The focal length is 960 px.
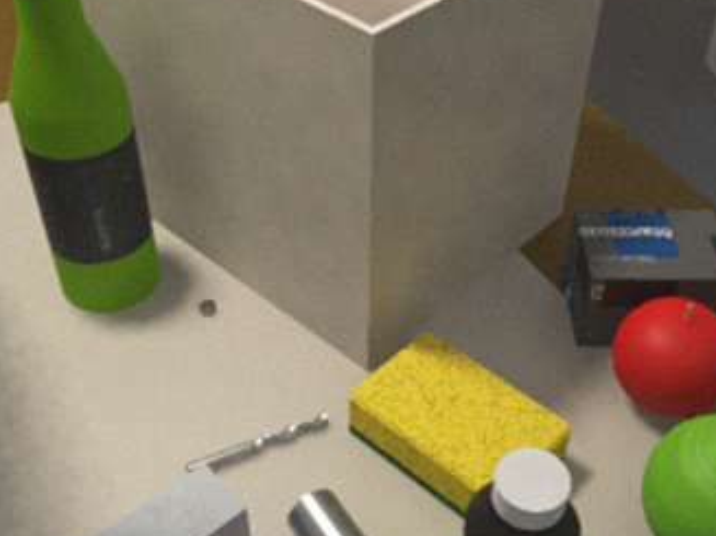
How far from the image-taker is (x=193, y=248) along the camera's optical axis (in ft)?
2.090

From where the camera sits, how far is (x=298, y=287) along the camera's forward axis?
56.6cm

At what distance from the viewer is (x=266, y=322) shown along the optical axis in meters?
0.588

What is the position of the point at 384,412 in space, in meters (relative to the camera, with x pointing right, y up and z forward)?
(0.014, -0.074, 0.497)

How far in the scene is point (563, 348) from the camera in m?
0.572

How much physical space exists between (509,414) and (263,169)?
0.186 meters

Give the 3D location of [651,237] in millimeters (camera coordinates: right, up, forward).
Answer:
(175, 18, 559)

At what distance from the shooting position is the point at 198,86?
0.531 meters

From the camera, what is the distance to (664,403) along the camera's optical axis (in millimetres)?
504

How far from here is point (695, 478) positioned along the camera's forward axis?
0.427 metres

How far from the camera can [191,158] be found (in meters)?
0.577

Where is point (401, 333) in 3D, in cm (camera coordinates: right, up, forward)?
(2.6, -3.9, 56.8)

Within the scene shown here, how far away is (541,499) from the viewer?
37.0cm
